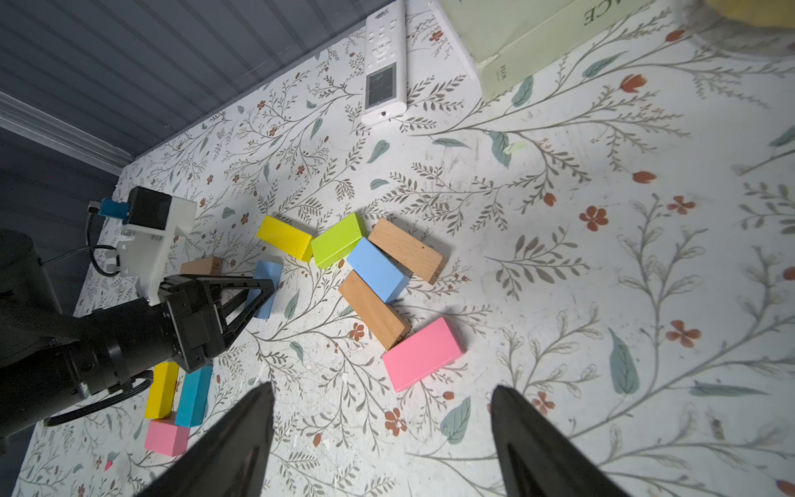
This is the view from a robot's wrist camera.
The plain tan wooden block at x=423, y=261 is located 6.0 in from the end effector's fingertips.
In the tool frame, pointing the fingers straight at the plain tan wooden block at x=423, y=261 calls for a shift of 1.2 in to the right and 1.2 in down.
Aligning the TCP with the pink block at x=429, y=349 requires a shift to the right.
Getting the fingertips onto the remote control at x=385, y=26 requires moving 0.1 in to the left, 6.2 in up and 14.0 in forward.
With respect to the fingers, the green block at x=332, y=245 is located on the left.
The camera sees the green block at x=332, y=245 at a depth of 11.4 in.
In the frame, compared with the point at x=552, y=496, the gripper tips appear higher.
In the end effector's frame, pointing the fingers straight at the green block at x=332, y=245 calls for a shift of 2.3 in to the left and 1.7 in down.
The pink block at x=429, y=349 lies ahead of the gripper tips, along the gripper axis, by 3.8 in.
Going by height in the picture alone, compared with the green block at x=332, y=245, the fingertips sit lower.
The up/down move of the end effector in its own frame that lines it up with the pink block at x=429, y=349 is 3.0 in down.
